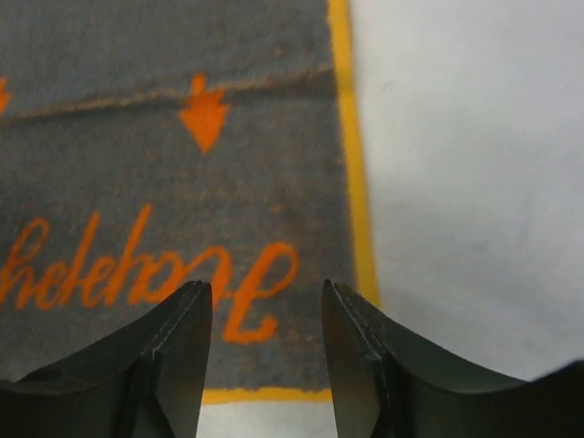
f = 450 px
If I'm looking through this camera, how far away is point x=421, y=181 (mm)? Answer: 212 mm
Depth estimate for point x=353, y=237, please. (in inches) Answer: 8 in
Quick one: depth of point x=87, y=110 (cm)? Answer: 23 cm
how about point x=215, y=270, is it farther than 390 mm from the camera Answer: no
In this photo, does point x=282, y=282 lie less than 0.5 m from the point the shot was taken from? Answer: yes
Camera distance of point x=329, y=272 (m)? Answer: 0.22 m
